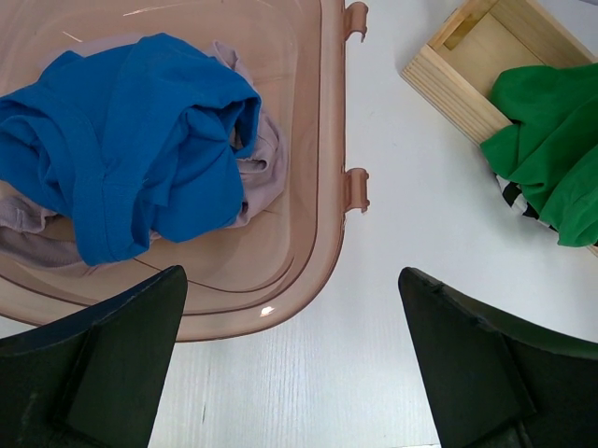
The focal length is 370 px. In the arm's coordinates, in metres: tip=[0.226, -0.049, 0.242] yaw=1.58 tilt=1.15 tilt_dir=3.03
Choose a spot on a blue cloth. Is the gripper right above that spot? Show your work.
Blue cloth: pixel (115, 142)
Spot straight below the gripper: (246, 300)
Gap right in the picture ≈ -0.108 m
Gap up in the picture ≈ 0.111 m
Picture right, in the arm's axes = (cos(yaw), sin(yaw)) = (cos(1.58), sin(1.58)) = (-0.009, 1.000)
Picture up, in the arm's axes = (-sin(yaw), cos(yaw)) = (-1.000, -0.009)
Move = gap right · picture right + gap up · picture up = -0.108 · (-0.009, 1.000) + 0.111 · (-1.000, -0.009) = (-0.110, -0.109) m
Goal = tip + move = (0.226, -0.049) + (-0.110, -0.109) = (0.116, -0.158) m
Length of the move = √((-0.110)² + (-0.109)²) = 0.155 m
Lined up (within 0.02 m)? 0.155 ≥ 0.02, so no
